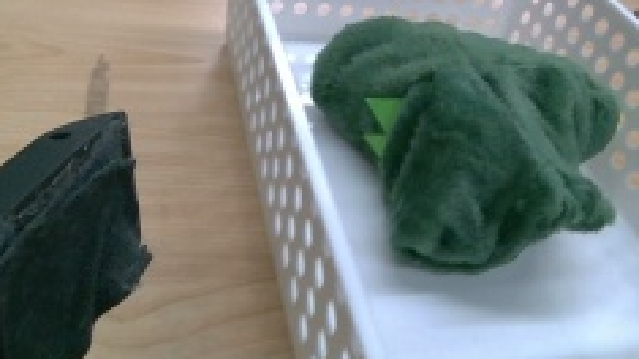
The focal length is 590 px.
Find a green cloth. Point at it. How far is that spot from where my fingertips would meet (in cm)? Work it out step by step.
Where the fingertips would meet: pixel (401, 167), depth ≈ 11.4 cm
Green cloth: pixel (479, 115), depth ≈ 23.8 cm
Ahead = object depth - fingertip depth = 23.8 - 11.4 = 12.4 cm
Right of the fingertips ≈ 4.2 cm
Down from the fingertips ≈ -1.3 cm
Distance = √(ahead² + right² + down²) = √(12.4² + 4.2² + (-1.3)²) = 13.2 cm
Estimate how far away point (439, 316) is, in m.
0.238
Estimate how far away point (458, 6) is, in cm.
38.7
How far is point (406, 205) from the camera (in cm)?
23.9
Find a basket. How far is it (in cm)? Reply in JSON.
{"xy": [572, 349], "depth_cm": 24.2}
